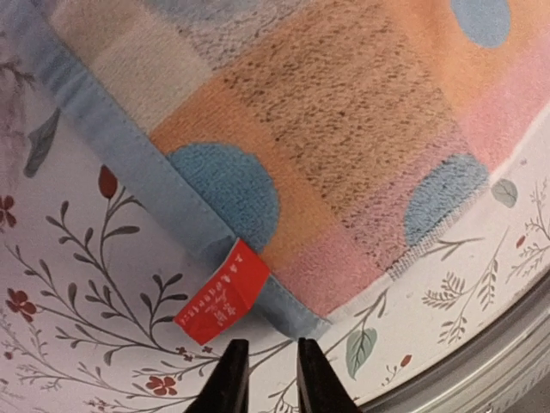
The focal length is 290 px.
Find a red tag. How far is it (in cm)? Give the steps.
Pixel: (229, 292)
Edge pixels: (207, 281), (246, 312)
Size in pixels = sqrt((246 - 207)^2 + (312 - 281)^2) = 50 px
Real size: about 1.6 cm
Depth = focal length * real size / size in pixels = 290 * 1.6 / 50 = 9.3 cm
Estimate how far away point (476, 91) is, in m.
0.093
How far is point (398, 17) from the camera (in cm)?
8.3
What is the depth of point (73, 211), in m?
0.088
